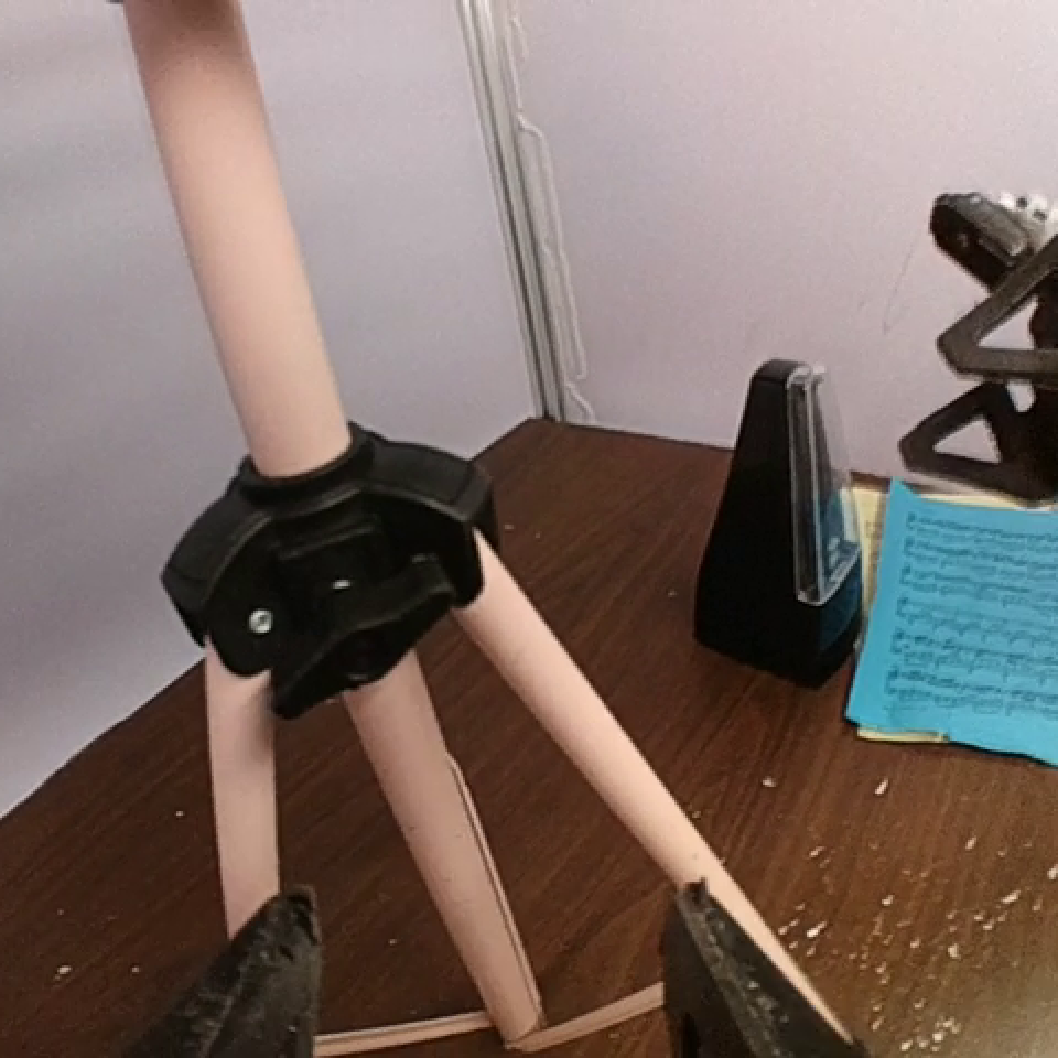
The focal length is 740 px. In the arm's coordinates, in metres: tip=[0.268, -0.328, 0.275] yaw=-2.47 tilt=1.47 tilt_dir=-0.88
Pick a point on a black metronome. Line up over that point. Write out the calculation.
Black metronome: pixel (783, 532)
Where the gripper would land: below the image
Gap right in the image ≈ 0.149 m
Gap up in the image ≈ 0.318 m
Image right, in the arm's axes = (cos(yaw), sin(yaw)) = (cos(-2.47), sin(-2.47)) = (-0.783, -0.622)
Image up, in the arm's axes = (-sin(yaw), cos(yaw)) = (0.622, -0.783)
Move = gap right × image right + gap up × image up = 0.149 × (-0.783, -0.622) + 0.318 × (0.622, -0.783) = (0.081, -0.342) m
Goal = tip + move = (0.268, -0.328) + (0.081, -0.342) = (0.349, -0.670) m
Length of the move = √(0.081² + (-0.342)²) = 0.351 m
Lined up to begin with (within 0.02 m)? 0.351 ≥ 0.02, so no
